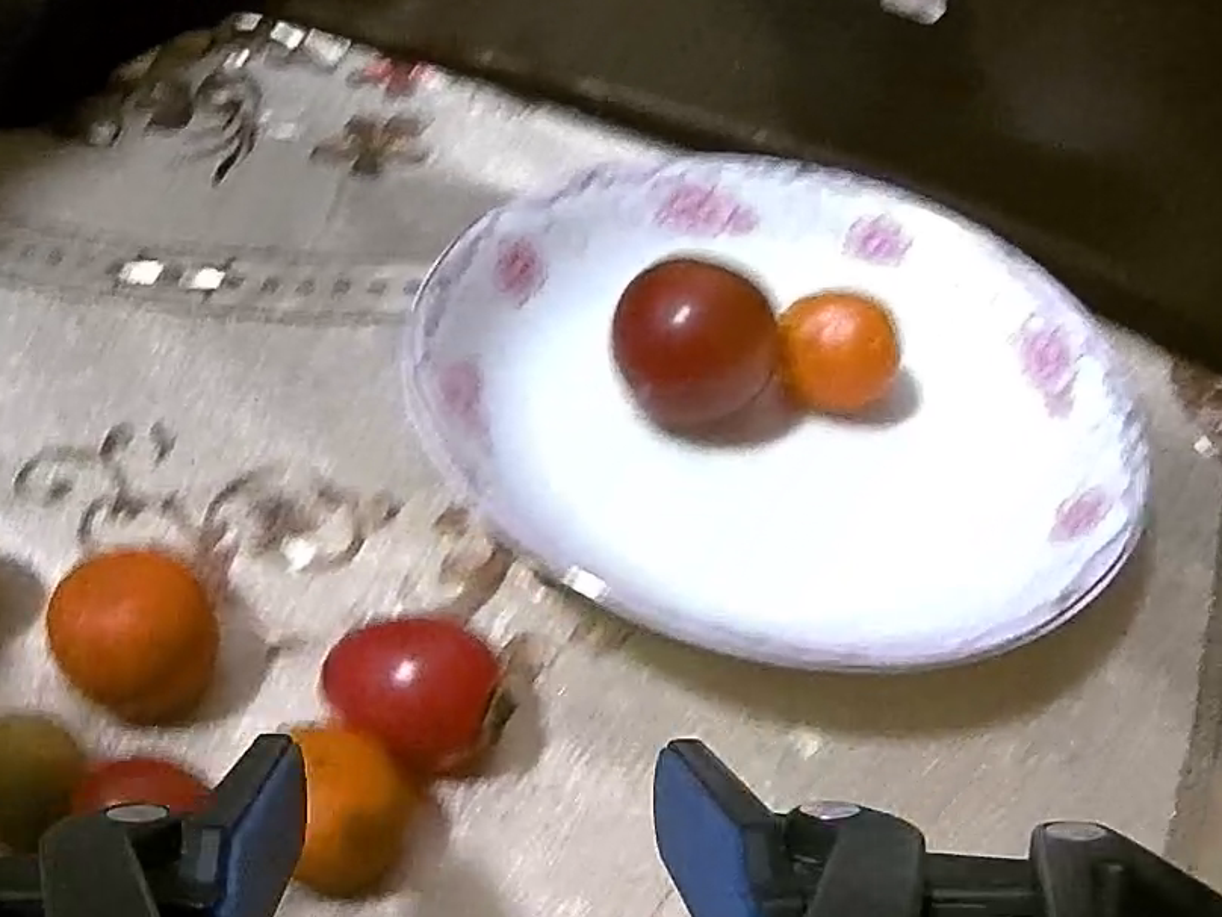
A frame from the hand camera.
**If the orange fruit located at x=126, y=616 and the red tomato located at x=421, y=684 were both pushed leftward across the camera's view, which of the orange fruit located at x=126, y=616 or the red tomato located at x=421, y=684 would be in the lead?**
the orange fruit

**Reading this image like a line of Arabic text, which would you reach first, the orange fruit located at x=126, y=616 or the red tomato located at x=421, y=684?**
the red tomato

**To remove the part of the white floral plate located at x=958, y=521 from the shot by discarding one half, left or right, which half goes?**
right

**In pixel coordinates with the origin at the top-left and y increasing downward, which has the smaller y value: the dark fruit located at x=690, y=330 or the red tomato located at x=421, y=684?**
the dark fruit

